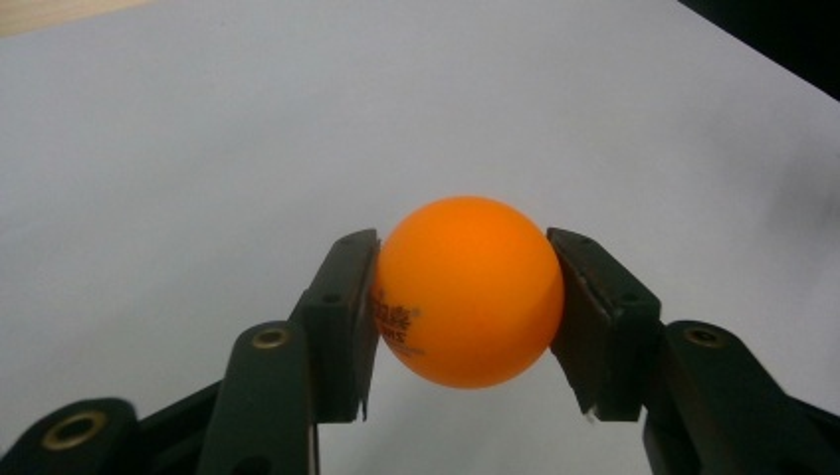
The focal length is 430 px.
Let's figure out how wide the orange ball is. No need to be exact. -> 3 centimetres
